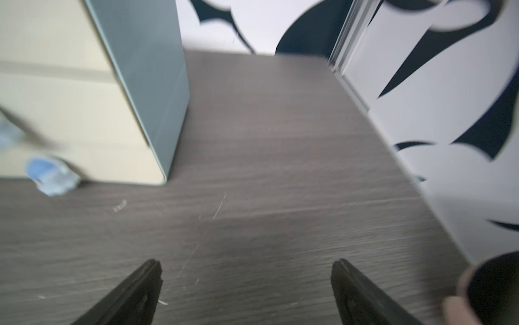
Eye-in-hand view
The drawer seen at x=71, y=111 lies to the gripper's left.
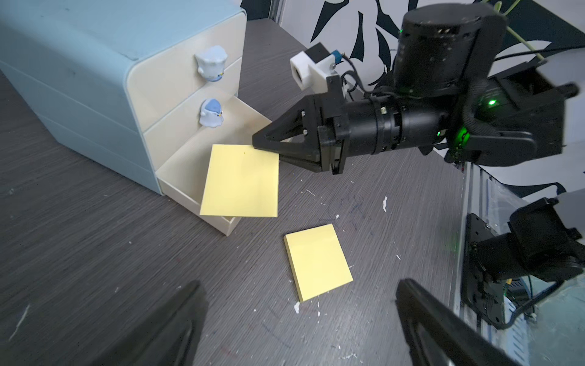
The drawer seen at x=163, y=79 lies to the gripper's left.
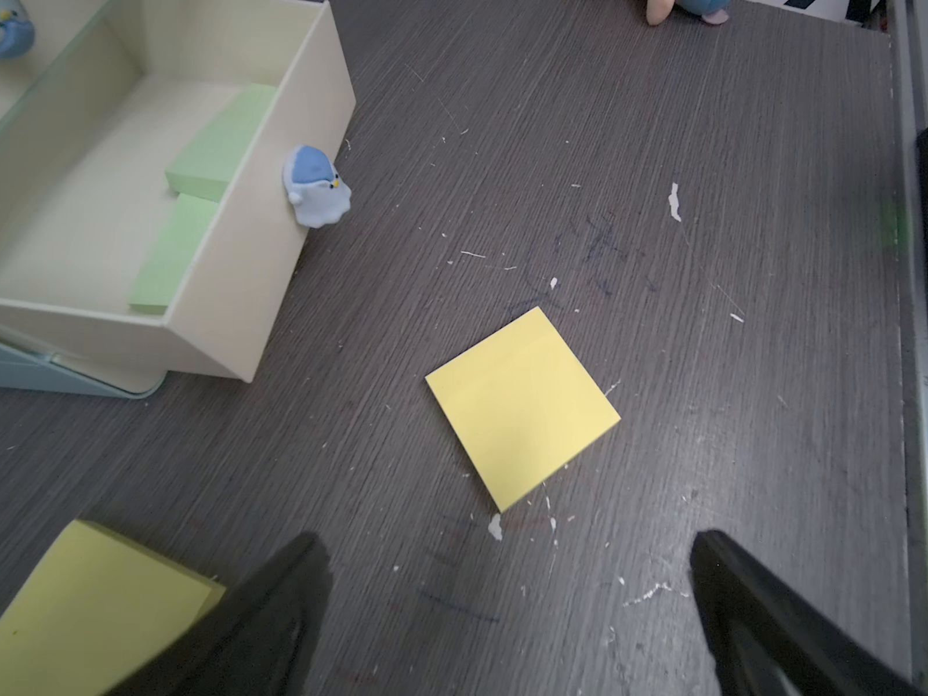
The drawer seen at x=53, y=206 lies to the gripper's left.
